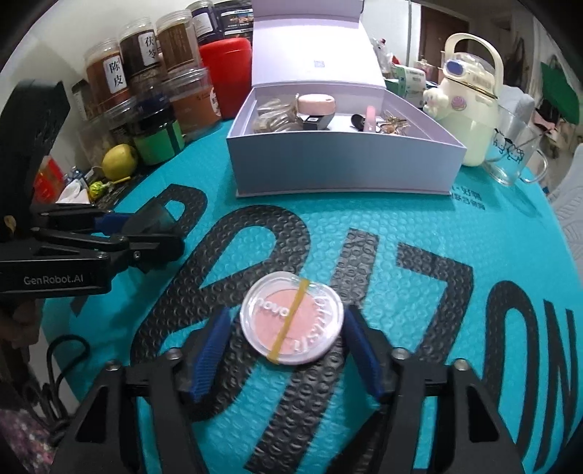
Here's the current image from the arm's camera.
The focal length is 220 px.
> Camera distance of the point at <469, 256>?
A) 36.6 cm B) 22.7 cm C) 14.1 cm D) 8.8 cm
C) 14.1 cm
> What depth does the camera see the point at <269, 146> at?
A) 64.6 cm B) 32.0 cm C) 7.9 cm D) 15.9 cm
D) 15.9 cm
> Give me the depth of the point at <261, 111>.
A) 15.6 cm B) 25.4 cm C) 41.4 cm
B) 25.4 cm
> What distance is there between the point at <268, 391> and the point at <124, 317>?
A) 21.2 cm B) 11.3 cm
B) 11.3 cm
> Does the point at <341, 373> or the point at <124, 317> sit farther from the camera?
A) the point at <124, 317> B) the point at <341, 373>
A) the point at <124, 317>
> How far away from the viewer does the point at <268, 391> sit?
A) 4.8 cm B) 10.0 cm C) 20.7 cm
B) 10.0 cm
